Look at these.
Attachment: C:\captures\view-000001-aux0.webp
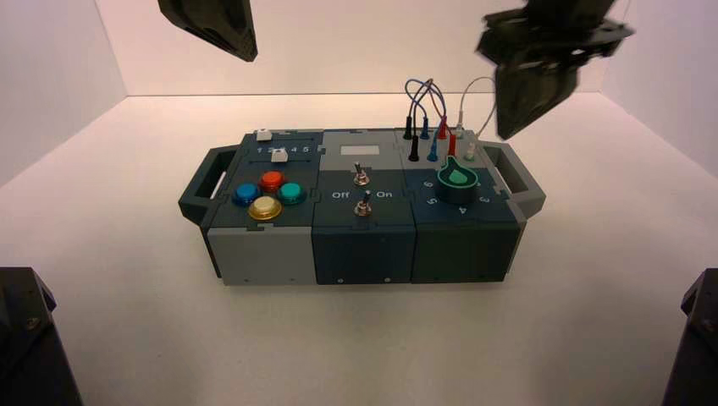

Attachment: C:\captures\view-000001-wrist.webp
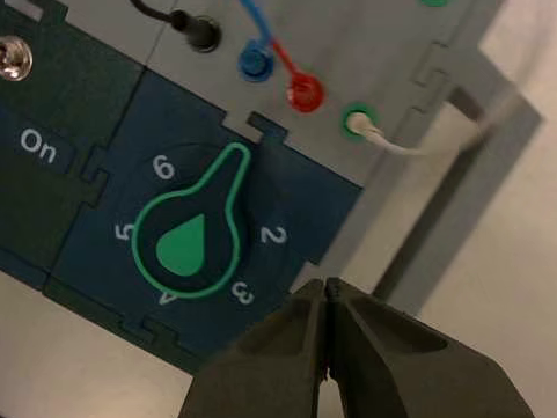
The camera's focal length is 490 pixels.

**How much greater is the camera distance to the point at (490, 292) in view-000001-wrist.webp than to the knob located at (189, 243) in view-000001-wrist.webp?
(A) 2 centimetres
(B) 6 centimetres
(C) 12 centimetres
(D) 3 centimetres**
(B)

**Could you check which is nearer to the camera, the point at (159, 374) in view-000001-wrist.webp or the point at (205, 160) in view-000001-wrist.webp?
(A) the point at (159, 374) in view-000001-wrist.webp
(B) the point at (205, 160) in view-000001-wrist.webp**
(B)

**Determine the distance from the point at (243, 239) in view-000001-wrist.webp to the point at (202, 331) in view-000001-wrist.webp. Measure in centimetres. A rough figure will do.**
5 centimetres

